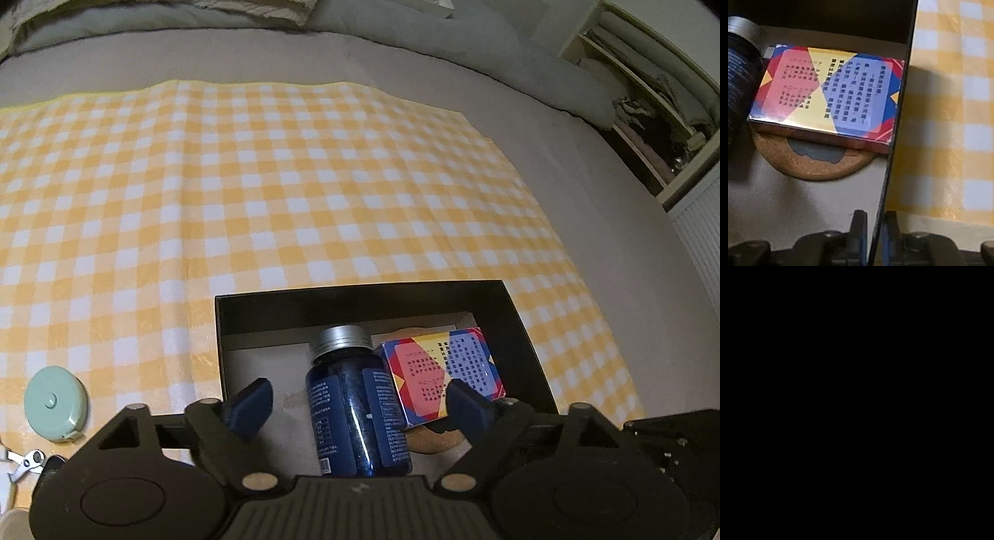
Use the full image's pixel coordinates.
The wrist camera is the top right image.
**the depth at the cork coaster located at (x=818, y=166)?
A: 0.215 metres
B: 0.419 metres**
A

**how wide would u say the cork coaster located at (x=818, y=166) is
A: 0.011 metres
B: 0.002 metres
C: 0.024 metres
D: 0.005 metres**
C

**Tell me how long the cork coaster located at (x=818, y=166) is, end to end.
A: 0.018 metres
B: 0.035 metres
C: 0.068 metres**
C

